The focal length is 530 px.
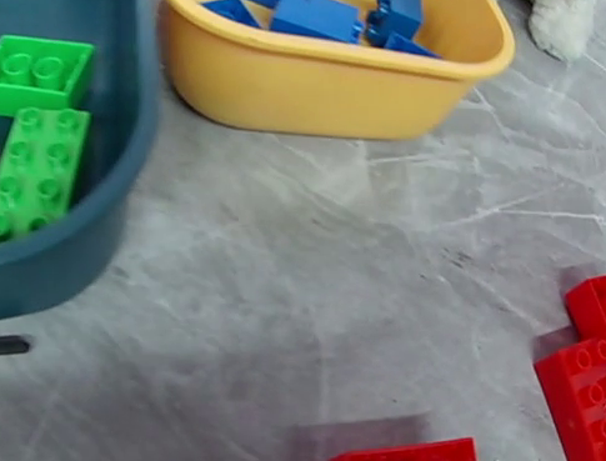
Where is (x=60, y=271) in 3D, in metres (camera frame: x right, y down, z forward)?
(-0.072, 0.011, 0.144)

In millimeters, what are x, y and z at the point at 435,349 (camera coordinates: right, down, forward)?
(53, 47, 203)

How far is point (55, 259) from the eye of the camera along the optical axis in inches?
5.23

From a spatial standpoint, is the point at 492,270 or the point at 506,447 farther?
the point at 492,270

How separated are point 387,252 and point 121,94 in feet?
0.423

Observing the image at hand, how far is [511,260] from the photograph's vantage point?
0.781ft

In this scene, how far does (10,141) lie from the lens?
17.4 cm

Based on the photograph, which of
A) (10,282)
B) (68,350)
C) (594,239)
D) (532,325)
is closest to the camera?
(10,282)

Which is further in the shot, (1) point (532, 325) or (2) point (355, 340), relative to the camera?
(1) point (532, 325)

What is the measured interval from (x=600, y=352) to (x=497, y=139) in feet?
0.447

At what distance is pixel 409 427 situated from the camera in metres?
0.184

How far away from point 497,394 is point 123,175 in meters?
0.167

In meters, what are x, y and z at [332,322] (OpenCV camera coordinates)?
(0.011, 0.035, 0.198)

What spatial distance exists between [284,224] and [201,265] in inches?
1.53

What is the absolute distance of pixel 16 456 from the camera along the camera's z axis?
0.468 feet

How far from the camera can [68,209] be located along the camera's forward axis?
0.189 metres

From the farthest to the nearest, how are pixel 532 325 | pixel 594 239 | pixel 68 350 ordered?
pixel 594 239 > pixel 532 325 > pixel 68 350

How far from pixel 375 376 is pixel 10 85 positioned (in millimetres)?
187

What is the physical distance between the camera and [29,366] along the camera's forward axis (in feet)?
0.523

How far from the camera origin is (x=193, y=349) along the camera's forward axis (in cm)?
17.9

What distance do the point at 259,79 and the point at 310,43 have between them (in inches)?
1.10

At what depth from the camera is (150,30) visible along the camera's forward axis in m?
0.159
